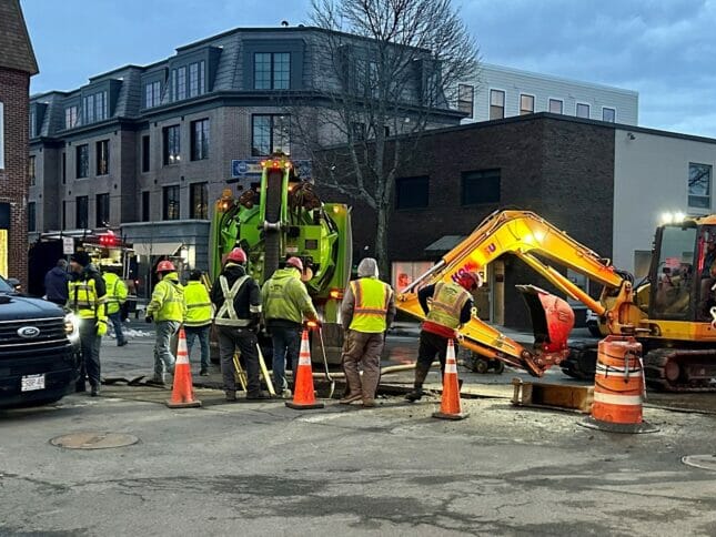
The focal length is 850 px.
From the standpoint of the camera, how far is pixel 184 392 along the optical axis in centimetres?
1060

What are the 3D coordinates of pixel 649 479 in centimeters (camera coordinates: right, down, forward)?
(241, 175, 710)

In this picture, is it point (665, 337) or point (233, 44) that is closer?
point (665, 337)

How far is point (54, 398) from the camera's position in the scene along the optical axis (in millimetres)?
9881

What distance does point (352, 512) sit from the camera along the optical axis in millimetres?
6063

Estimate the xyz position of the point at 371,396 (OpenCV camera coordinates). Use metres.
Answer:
(0.17, 1.61, 10.74)

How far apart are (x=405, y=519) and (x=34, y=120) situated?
54829 mm

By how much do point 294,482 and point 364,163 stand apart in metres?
24.9

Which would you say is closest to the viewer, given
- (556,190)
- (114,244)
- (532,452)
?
(532,452)

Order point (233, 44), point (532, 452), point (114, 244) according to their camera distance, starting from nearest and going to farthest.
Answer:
point (532, 452) < point (114, 244) < point (233, 44)

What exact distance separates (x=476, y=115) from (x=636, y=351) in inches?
1630

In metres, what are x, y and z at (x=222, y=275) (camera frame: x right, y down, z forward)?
(-1.79, 0.10, 11.26)

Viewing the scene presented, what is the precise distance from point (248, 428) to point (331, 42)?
70.1 ft

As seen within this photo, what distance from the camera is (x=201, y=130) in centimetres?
4285

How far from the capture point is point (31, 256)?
34196 millimetres

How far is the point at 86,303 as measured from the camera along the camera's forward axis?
11.5m

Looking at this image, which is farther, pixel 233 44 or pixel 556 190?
pixel 233 44

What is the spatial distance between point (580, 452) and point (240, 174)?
9247 millimetres

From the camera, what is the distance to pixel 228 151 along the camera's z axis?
1613 inches

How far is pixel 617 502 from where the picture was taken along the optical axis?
6.36m

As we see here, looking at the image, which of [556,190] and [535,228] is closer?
[535,228]

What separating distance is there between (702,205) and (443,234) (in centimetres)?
947

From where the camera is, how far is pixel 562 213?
2725 cm
